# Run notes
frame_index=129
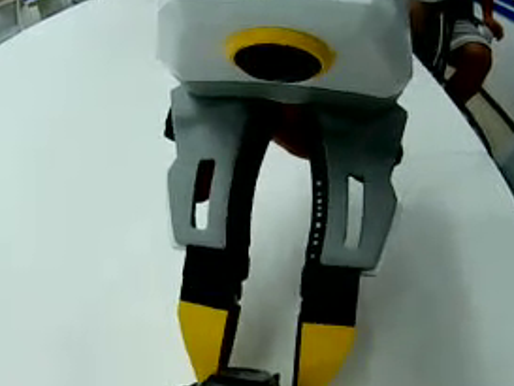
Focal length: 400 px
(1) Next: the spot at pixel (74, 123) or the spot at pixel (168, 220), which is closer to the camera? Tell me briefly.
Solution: Should be the spot at pixel (168, 220).
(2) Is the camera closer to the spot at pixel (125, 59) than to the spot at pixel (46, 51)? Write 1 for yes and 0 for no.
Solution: 1
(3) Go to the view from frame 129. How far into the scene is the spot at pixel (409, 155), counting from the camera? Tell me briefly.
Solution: Estimated at 33.7 centimetres.
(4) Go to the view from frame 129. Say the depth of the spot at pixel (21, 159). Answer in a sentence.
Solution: That's 38.0 centimetres.
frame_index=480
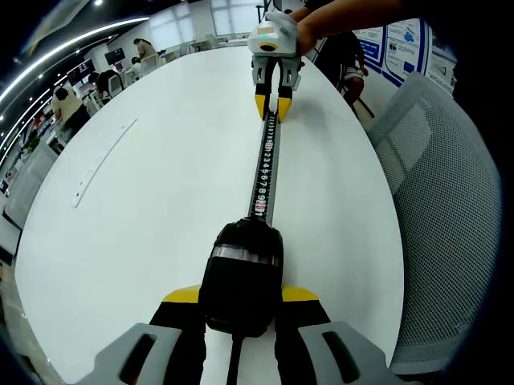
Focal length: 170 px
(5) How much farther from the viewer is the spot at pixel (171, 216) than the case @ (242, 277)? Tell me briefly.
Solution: Estimated 12.3 centimetres.
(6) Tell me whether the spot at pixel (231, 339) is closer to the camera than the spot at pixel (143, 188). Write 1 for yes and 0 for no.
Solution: 1
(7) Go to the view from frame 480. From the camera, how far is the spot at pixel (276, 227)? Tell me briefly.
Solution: 18.6 centimetres, roughly.
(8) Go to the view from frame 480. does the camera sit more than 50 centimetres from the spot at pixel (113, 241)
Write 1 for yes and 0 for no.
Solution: 0
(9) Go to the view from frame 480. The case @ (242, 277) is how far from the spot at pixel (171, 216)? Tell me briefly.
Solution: About 15.7 centimetres.
